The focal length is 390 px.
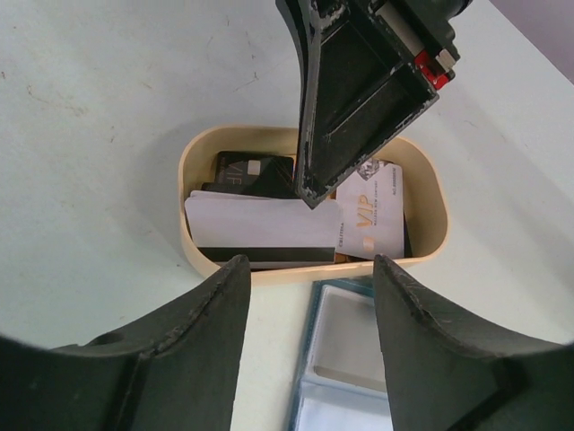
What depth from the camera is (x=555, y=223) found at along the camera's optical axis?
366 mm

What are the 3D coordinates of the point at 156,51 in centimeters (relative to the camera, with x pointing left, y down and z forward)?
(10.3, -13.0, 31.2)

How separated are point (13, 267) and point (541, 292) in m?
0.40

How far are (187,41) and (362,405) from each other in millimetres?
307

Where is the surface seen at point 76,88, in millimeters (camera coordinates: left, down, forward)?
(149, -90, 283)

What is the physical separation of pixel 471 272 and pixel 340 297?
125mm

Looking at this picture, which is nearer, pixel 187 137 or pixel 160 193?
pixel 160 193

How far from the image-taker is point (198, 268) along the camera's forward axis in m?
0.24

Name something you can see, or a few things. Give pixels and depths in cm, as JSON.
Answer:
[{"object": "credit cards", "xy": [260, 224], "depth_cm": 23.9}]

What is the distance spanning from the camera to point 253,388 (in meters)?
0.24

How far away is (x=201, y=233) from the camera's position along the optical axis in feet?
0.76

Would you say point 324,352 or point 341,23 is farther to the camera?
point 324,352

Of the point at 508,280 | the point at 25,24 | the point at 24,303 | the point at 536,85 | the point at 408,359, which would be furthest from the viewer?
the point at 536,85

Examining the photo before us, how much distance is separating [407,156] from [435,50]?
0.13 metres

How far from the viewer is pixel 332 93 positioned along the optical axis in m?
0.18

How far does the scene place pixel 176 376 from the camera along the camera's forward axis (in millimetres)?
70

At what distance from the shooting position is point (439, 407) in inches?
2.62

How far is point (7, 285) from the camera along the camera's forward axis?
0.23 meters
